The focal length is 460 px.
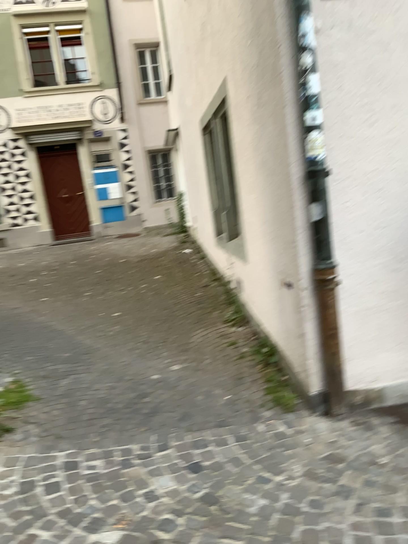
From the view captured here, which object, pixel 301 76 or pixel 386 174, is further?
pixel 386 174

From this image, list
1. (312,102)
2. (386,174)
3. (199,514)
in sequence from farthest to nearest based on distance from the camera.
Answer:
(386,174)
(312,102)
(199,514)

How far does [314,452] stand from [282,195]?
1.49m

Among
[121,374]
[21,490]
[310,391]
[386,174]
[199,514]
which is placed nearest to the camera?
[199,514]

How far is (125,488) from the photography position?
218cm

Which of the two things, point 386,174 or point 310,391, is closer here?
point 386,174

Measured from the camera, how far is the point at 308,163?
8.26 ft

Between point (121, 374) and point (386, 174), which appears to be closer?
point (386, 174)

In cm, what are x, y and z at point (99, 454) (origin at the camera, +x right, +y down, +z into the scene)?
(-57, 100, 247)

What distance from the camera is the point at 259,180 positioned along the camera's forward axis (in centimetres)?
335

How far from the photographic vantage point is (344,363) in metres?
2.82

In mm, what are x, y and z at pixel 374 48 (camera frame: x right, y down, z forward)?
(948, -1242, 2553)

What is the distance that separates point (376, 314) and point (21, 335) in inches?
143

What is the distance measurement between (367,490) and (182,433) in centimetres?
104

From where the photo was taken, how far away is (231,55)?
12.2ft

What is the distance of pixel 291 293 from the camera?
297cm

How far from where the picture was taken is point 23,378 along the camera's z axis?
3596 millimetres

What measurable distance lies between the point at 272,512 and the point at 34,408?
5.90 feet

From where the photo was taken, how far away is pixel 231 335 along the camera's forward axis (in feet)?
13.9

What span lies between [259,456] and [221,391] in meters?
0.83

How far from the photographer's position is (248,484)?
216cm

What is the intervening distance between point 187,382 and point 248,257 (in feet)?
4.71

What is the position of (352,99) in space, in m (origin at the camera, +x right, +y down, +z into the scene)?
(0.84, -0.97, 2.58)
